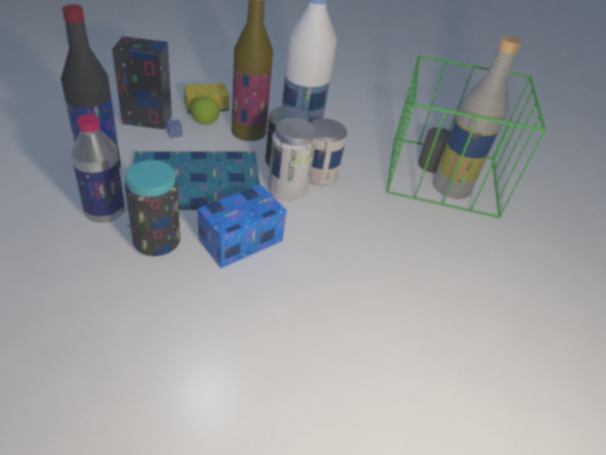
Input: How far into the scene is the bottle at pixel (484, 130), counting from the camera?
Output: 89.5 cm
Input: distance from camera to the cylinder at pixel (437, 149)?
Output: 101.6 cm
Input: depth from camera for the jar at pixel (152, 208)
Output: 72.3 cm
